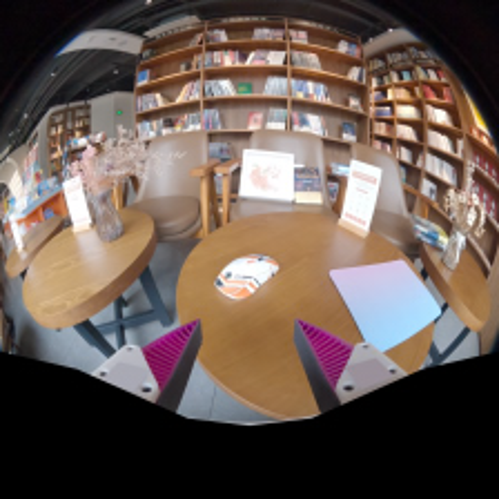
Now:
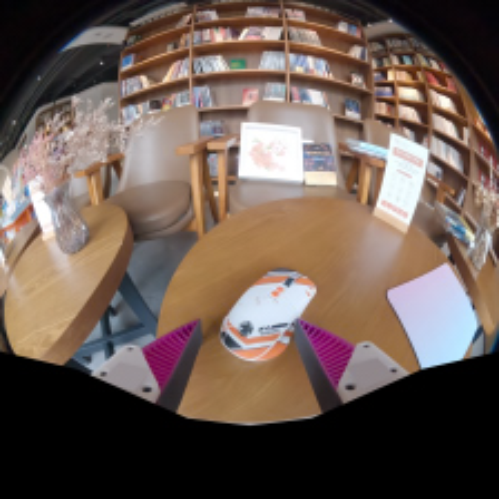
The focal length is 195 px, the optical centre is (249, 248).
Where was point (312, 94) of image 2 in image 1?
[311, 119]
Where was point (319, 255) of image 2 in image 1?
[284, 247]
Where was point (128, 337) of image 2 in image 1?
[138, 321]
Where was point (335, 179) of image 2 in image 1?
[320, 198]
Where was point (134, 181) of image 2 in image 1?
[151, 194]
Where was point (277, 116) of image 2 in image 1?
[274, 144]
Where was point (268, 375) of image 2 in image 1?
[240, 304]
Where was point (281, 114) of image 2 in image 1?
[278, 142]
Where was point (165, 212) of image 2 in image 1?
[179, 221]
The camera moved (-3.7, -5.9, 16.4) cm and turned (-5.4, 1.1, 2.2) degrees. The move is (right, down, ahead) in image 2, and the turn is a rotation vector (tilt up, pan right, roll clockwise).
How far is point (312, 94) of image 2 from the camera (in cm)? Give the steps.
Same point in image 1: (311, 119)
Lens distortion: too large to triangulate
Depth ≈ 123.7 cm
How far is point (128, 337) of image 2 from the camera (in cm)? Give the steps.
Same point in image 1: (138, 321)
Lens distortion: too large to triangulate
Depth ≈ 56.2 cm
